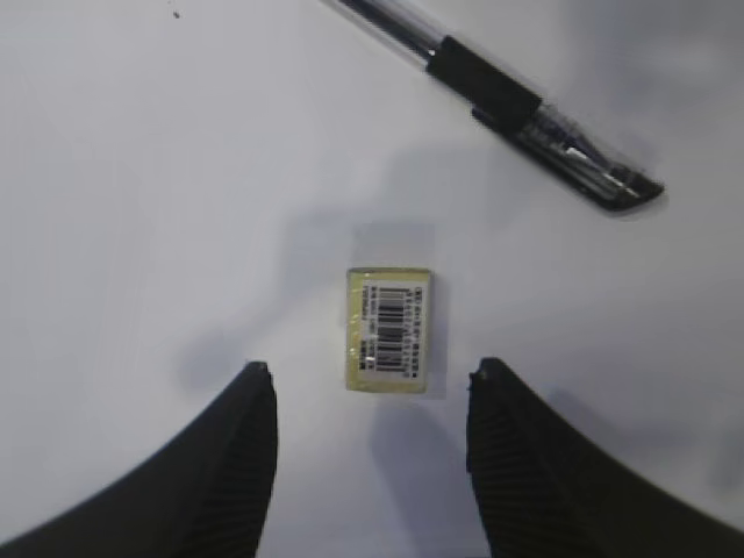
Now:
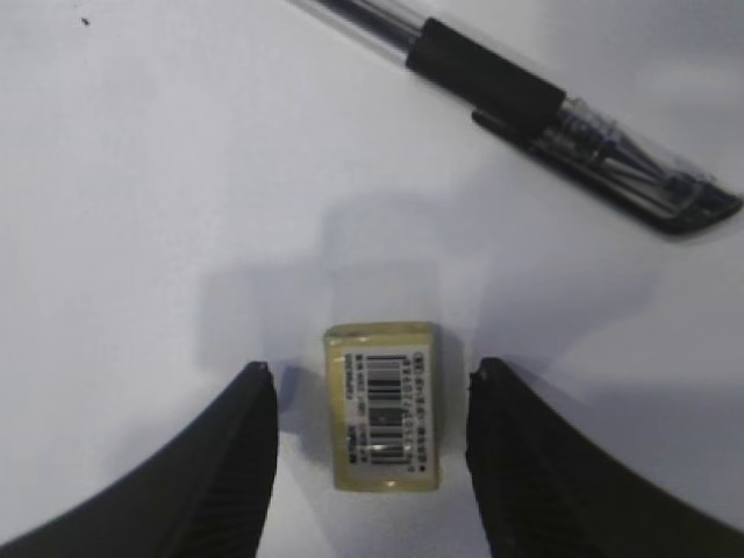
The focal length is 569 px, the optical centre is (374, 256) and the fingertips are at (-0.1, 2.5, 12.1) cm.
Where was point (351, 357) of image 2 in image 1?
[368, 288]
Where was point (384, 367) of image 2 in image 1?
[392, 297]
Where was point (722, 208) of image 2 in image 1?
[647, 192]
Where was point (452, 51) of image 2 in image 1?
[462, 62]
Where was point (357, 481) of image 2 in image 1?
[363, 384]
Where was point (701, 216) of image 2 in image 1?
[632, 198]
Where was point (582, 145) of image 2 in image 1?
[551, 140]
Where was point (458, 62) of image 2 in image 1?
[465, 70]
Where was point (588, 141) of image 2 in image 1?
[555, 136]
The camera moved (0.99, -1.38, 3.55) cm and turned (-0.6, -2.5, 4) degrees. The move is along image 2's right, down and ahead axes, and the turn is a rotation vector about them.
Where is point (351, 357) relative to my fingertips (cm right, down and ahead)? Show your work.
Same point in image 1: (368, 288)
Lens distortion: small
Corrected for the turn = (368, 288) rotated by (0.6, 2.5, -4) degrees = (395, 282)
Disparity in y = 282 − 357 = -75 px
Pixels from centre = 282 − 256 = 26 px
Depth = (focal length × move down − pixels from centre × move ahead) ÷ disparity = (569 × (-1.38) − 26 × 3.55) ÷ (-75) = (-785.22 − 92.3) ÷ (-75) = -877.52 ÷ (-75) = 11.7 cm
Right of the camera = (x − centre x) × depth ÷ focal length = (351 − 374) × 11.7 ÷ 569 = -0.5 cm
Down from the camera = (y − centre y) × depth ÷ focal length = (357 − 256) × 11.7 ÷ 569 = 2.1 cm
Offset = (right, down, depth) − fingertips = (-0.5, 2.1, 11.7) − (-0.1, 2.5, 12.1) = (-0.4, -0.4, -0.4) cm
If I closed now, would that point be between the fingertips? yes
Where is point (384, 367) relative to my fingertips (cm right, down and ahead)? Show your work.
Same point in image 1: (392, 297)
Lens distortion: small
Corrected for the turn = (392, 297) rotated by (0.6, 2.5, -4) degrees = (419, 289)
Disparity in y = 289 − 367 = -78 px
Pixels from centre = 289 − 256 = 33 px
Depth = (focal length × move down − pixels from centre × move ahead) ÷ disparity = (569 × (-1.38) − 33 × 3.55) ÷ (-78) = (-785.22 − 117.15) ÷ (-78) = -902.37 ÷ (-78) = 11.6 cm
Right of the camera = (x − centre x) × depth ÷ focal length = (384 − 374) × 11.6 ÷ 569 = 0.2 cm
Down from the camera = (y − centre y) × depth ÷ focal length = (367 − 256) × 11.6 ÷ 569 = 2.3 cm
Offset = (right, down, depth) − fingertips = (0.2, 2.3, 11.6) − (-0.1, 2.5, 12.1) = (0.3, -0.2, -0.5) cm
If I closed now, would that point be between the fingertips? yes
